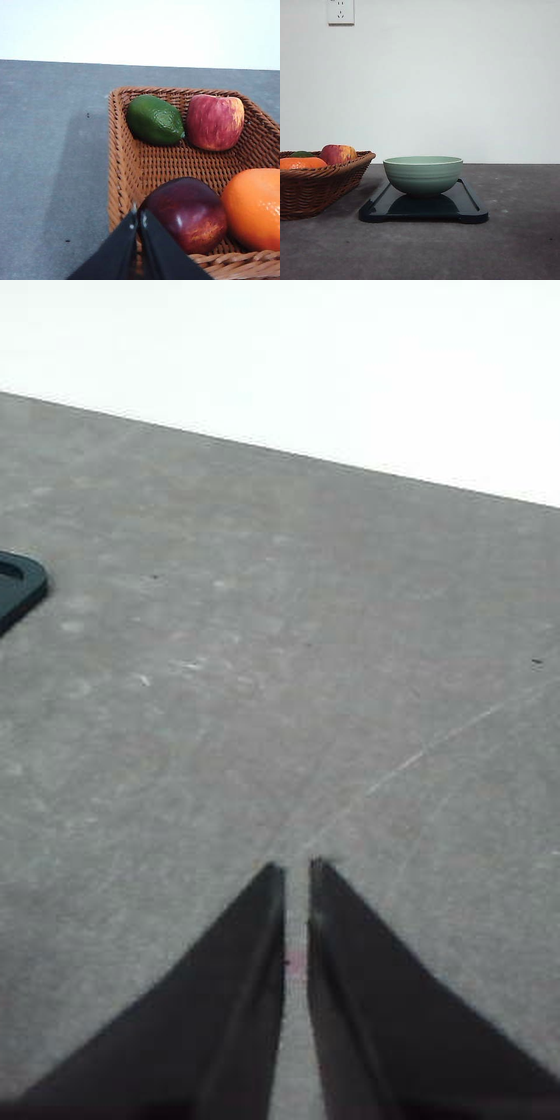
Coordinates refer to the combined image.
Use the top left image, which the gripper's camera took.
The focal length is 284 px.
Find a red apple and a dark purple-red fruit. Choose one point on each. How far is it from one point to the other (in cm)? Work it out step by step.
Red apple: at (214, 122), depth ≈ 33.5 cm
Dark purple-red fruit: at (185, 214), depth ≈ 19.9 cm
Difference across the image ≈ 9.5 cm
Depth difference = 33.5 − 19.9 = 13.6 cm
Total distance = √(difference across the image² + depth difference²) = √(9.5² + 13.6²) = 16.6 cm
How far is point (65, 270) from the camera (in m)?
0.231
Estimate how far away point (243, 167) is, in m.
0.348
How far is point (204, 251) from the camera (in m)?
0.205
